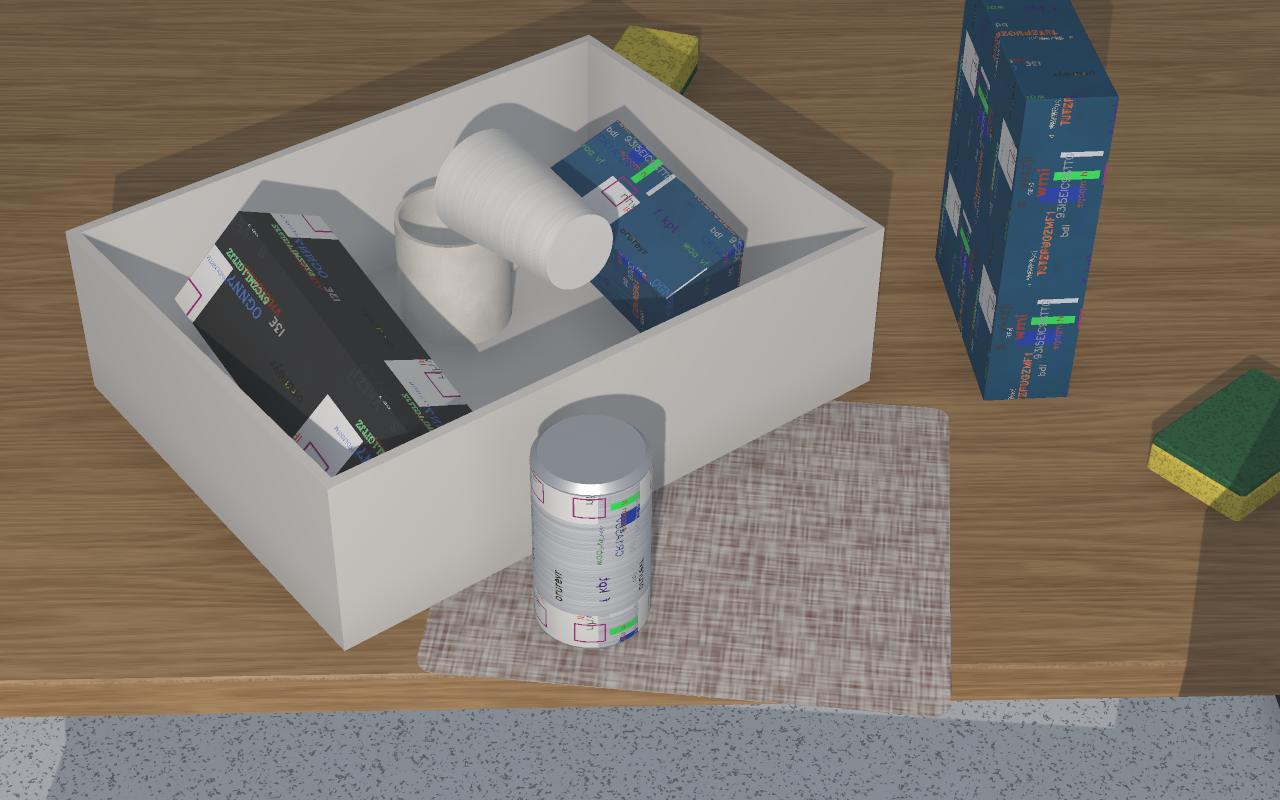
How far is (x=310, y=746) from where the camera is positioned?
2.153m

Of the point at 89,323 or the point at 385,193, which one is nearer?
the point at 89,323

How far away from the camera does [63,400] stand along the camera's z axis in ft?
4.503

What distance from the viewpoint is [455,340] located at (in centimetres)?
141.3

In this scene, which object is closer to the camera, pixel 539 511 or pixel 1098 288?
pixel 539 511

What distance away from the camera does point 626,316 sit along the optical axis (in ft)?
4.662

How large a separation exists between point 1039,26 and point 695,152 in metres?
0.253

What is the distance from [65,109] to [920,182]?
0.652 m

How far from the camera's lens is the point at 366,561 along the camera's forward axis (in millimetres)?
1176

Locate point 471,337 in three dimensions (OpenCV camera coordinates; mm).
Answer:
(-111, -41, 1414)

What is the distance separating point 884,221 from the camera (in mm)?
1541

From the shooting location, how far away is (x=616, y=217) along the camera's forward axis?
4.513 ft

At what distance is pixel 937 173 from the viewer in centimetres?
159.1

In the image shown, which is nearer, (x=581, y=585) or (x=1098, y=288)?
(x=581, y=585)

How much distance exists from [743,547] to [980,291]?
245mm

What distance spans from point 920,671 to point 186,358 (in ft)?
1.475

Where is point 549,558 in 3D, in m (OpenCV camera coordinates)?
(-0.049, 0.086, 1.169)
